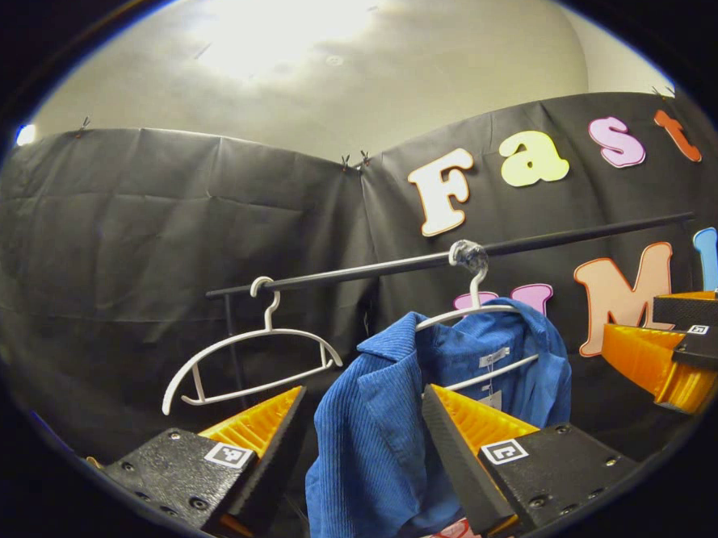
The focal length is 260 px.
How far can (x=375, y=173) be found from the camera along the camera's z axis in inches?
39.91

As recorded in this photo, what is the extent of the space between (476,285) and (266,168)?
80.3cm

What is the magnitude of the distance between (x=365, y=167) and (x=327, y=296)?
0.697m

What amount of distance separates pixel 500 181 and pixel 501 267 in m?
0.298

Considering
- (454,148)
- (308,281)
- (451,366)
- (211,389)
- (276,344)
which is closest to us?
(451,366)

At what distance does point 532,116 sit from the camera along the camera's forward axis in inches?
22.05

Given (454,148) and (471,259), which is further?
(454,148)

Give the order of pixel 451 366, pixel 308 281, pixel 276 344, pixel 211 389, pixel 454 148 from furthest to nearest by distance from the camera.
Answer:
1. pixel 454 148
2. pixel 276 344
3. pixel 211 389
4. pixel 308 281
5. pixel 451 366

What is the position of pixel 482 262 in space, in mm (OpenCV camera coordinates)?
(134, -8, 256)

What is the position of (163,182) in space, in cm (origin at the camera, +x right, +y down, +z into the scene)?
(-55.2, -27.2, 52.9)

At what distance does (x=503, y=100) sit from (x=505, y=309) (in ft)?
3.441

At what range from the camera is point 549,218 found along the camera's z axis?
0.529 m

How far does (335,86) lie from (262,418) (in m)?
1.710

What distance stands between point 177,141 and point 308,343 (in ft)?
2.783

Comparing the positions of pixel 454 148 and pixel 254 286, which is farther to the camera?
pixel 454 148

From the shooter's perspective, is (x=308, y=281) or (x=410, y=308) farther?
(x=410, y=308)

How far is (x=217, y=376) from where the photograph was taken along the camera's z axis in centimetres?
49.2

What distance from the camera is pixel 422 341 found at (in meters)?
0.240

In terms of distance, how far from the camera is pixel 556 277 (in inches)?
19.35

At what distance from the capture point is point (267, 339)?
23.89 inches

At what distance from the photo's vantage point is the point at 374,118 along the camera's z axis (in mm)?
1119

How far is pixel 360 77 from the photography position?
111.7 centimetres

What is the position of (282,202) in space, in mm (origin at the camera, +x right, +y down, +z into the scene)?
(-249, -240, 777)
